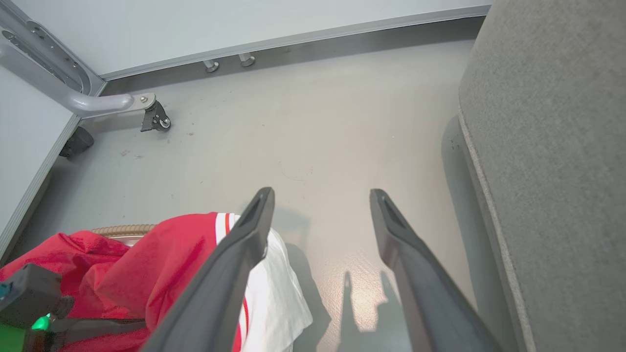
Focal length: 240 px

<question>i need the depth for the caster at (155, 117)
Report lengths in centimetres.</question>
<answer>roughly 52.1 cm</answer>
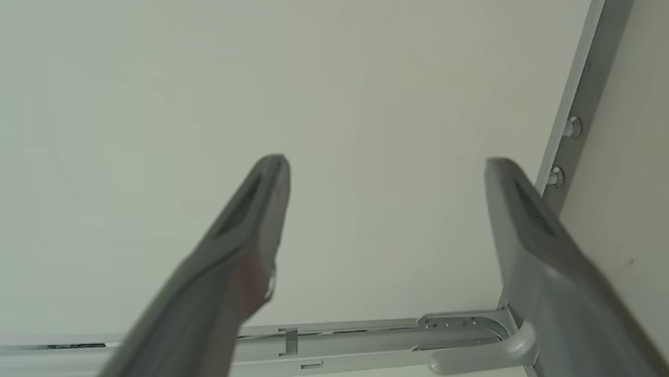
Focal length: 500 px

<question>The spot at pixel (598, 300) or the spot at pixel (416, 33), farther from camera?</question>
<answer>the spot at pixel (416, 33)</answer>
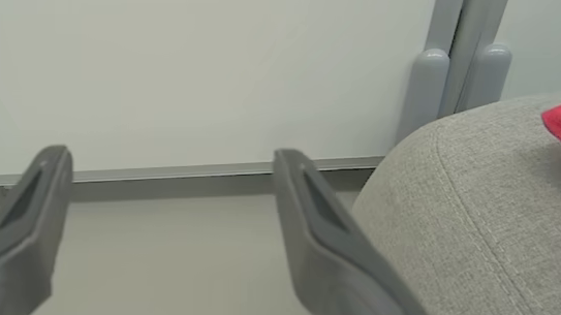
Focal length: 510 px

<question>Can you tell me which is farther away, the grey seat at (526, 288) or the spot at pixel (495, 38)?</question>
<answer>the spot at pixel (495, 38)</answer>
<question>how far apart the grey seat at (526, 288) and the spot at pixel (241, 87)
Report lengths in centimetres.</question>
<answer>roughly 40.6 cm</answer>
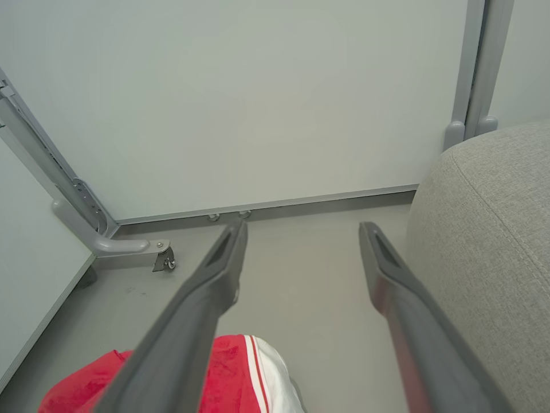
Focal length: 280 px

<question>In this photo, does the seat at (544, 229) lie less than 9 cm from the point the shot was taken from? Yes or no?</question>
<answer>no</answer>
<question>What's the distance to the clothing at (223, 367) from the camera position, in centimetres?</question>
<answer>roughly 37.7 cm</answer>
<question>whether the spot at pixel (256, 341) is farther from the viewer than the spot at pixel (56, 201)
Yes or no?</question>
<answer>no</answer>
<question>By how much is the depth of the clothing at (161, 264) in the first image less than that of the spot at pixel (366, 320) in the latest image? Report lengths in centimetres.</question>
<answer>31.3 cm</answer>
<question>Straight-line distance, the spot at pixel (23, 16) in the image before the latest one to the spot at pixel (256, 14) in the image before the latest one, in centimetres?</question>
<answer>roughly 25.8 cm</answer>
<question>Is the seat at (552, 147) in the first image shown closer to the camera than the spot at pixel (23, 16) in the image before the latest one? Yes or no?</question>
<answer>yes</answer>
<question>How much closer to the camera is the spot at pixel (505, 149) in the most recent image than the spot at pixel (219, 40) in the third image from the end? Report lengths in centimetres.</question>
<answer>31.8 cm</answer>
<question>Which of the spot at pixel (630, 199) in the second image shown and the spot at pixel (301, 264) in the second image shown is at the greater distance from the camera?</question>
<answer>the spot at pixel (301, 264) in the second image shown</answer>
